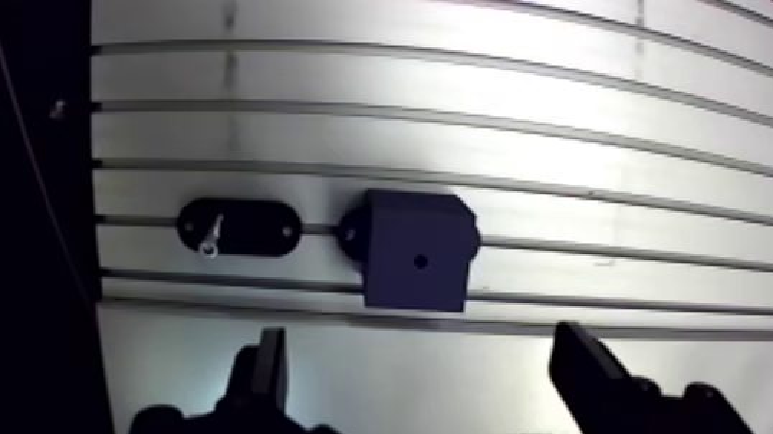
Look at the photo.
Prompt: From this photo, how wide is the black oval holder at (246,227)? (in m) Roughly is fine. Number only.
Response: 0.05

Prompt: The dark block at (415,252) — depth? (in m) Roughly is fine. Number only.
Response: 0.39

Prompt: Roughly how far is the slotted aluminium table at (608,187) from the dark block at (415,252) in the actual scene? (in m) Roughly is fine. Number only.
Response: 0.20

Prompt: What is the maximum extent of the black oval holder at (246,227)? (in m) Roughly is fine. Number only.
Response: 0.11

